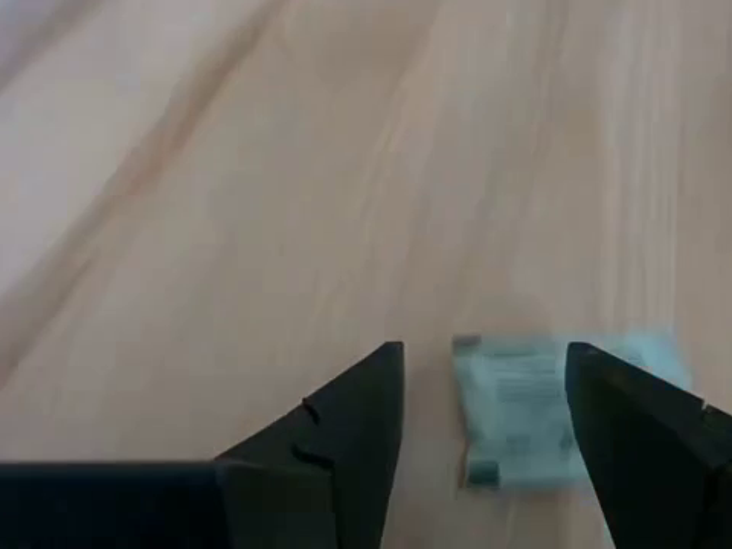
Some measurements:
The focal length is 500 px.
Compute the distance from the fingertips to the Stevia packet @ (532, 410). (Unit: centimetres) About 1.9cm.
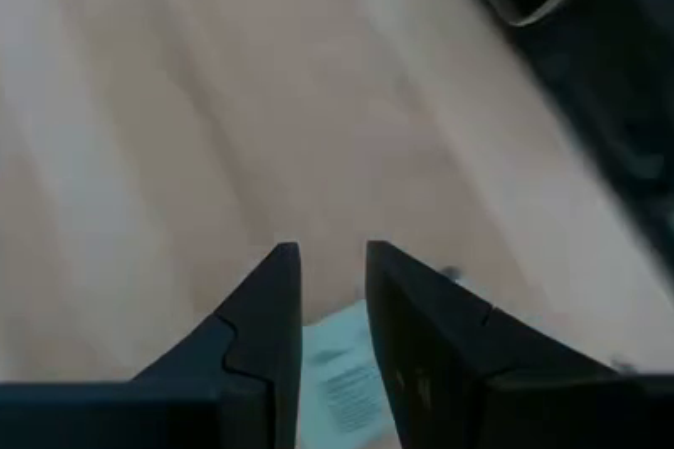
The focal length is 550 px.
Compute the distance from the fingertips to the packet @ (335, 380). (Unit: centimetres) About 4.6cm.
